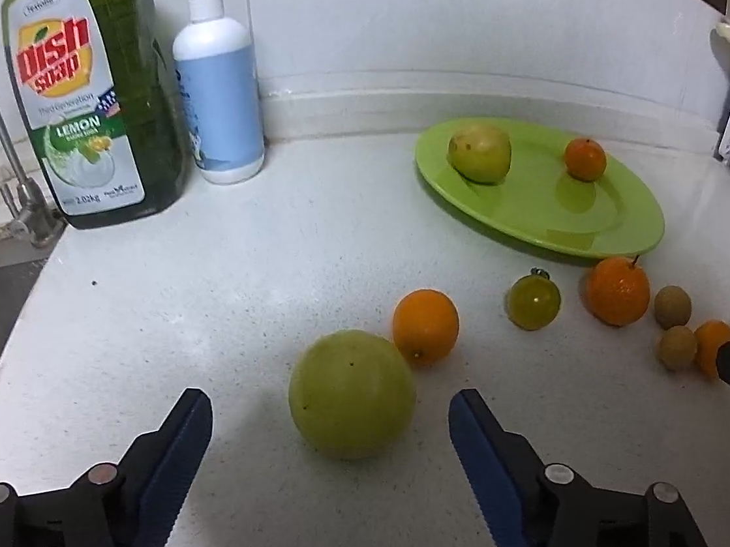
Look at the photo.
From the camera's view, which of the two is not the leftmost: the big green fruit at (x=351, y=393) or the green dish soap bottle at (x=82, y=55)?
(A) the big green fruit (B) the green dish soap bottle
A
The arm must reach the big green fruit at (x=351, y=393), starting from the green dish soap bottle at (x=82, y=55); which direction across the image is that, left or right?
(A) right (B) left
A
